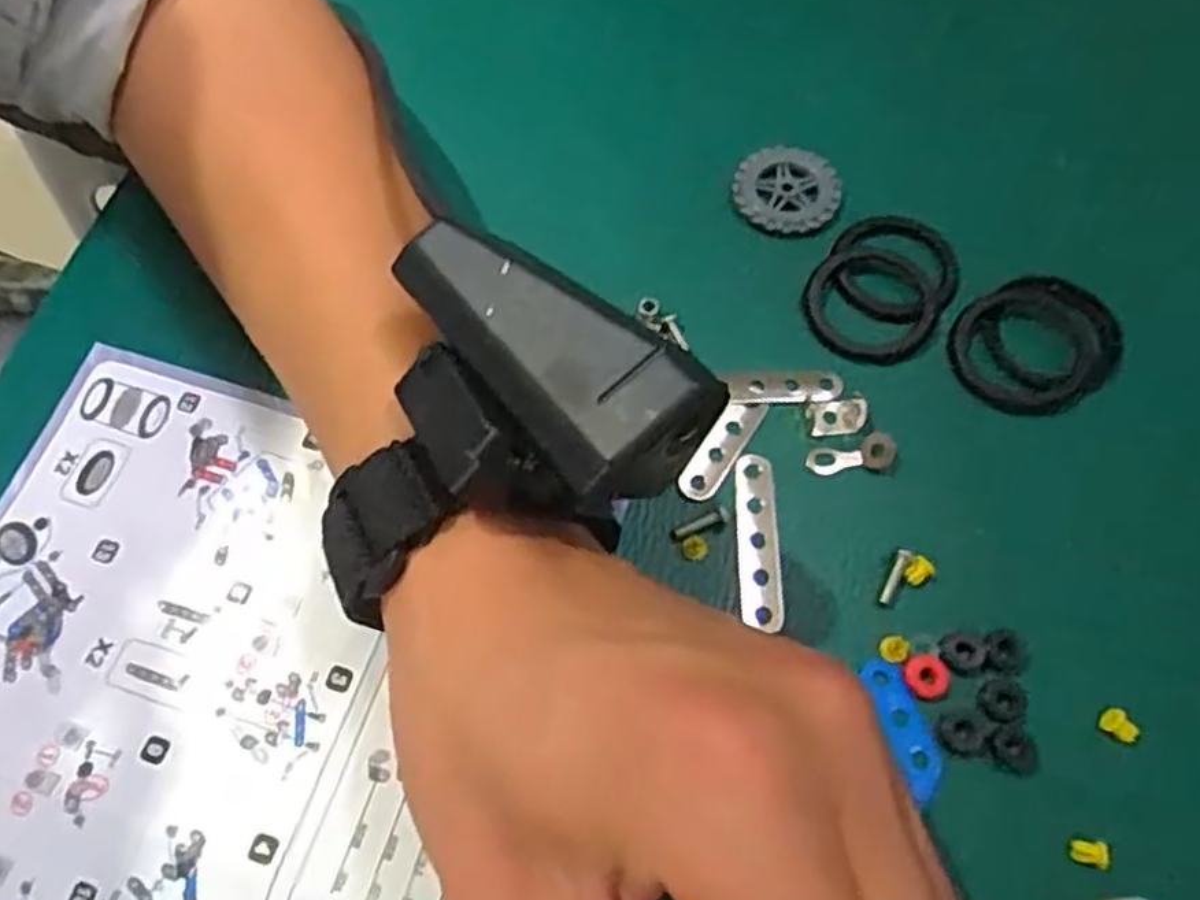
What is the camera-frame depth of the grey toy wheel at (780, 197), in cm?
29.2
